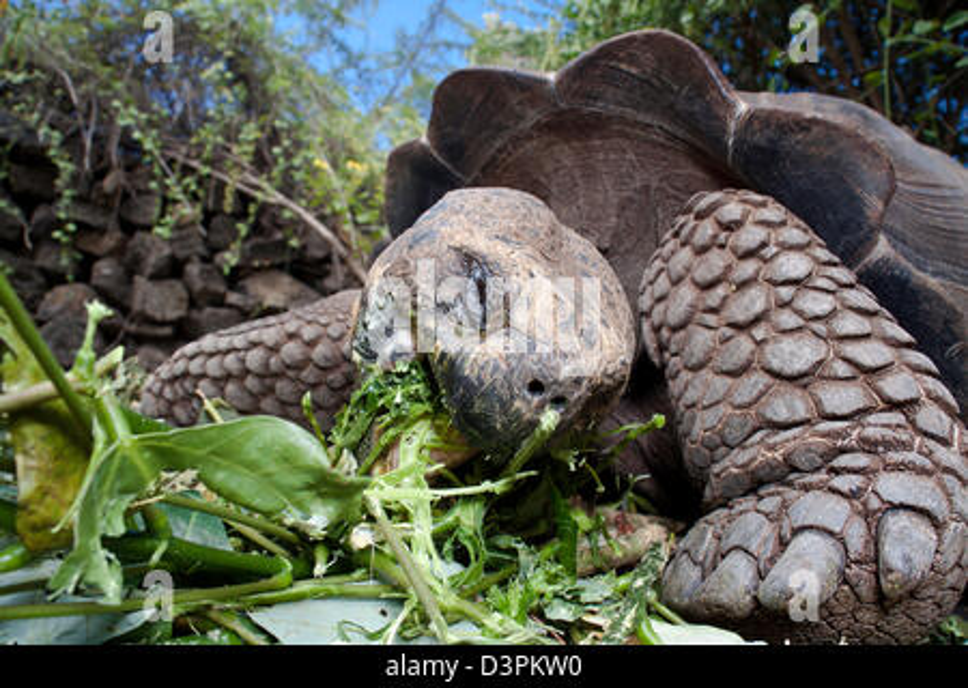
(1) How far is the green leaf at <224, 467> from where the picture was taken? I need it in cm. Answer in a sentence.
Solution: The distance between the lens and the green leaf at <224, 467> is 48.0 centimetres.
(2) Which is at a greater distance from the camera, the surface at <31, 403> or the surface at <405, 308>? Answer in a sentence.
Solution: Seen from the camera, of the surface at <31, 403> and the surface at <405, 308> the further one is the surface at <405, 308>.
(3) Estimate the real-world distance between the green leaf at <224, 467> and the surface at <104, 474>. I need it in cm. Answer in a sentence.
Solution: The estimated distance from the surface at <104, 474> to the green leaf at <224, 467> is 5.7 centimetres.
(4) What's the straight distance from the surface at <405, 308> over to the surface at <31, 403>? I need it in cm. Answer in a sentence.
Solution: The Euclidean distance from the surface at <405, 308> to the surface at <31, 403> measures 30.3 centimetres.
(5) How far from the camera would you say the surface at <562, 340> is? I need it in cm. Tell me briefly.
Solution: The scene depth at the surface at <562, 340> is 65.5 centimetres.
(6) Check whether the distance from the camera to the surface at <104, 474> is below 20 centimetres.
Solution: No.
